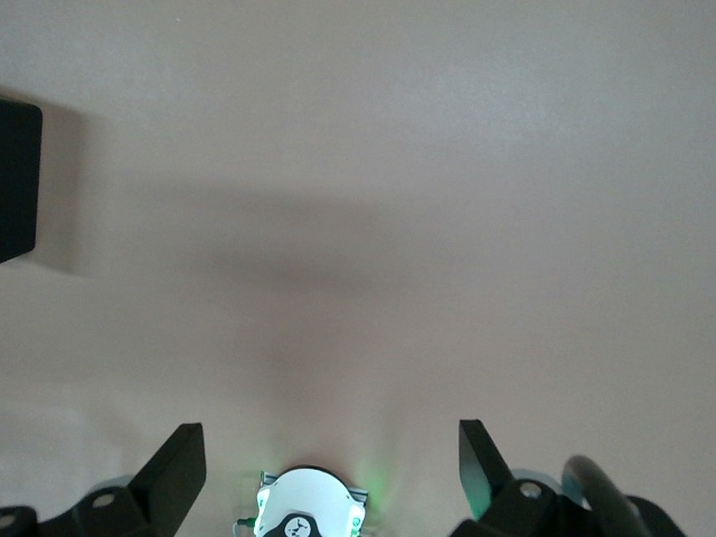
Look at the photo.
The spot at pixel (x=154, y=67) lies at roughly 57.9 cm from the camera.
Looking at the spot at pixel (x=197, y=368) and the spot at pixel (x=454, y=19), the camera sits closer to the spot at pixel (x=454, y=19).
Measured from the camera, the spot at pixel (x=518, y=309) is 61.8 cm away.
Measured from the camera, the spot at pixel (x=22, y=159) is 59.6 cm away.
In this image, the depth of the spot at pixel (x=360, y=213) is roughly 60.4 cm.
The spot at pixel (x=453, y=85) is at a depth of 54.6 cm.
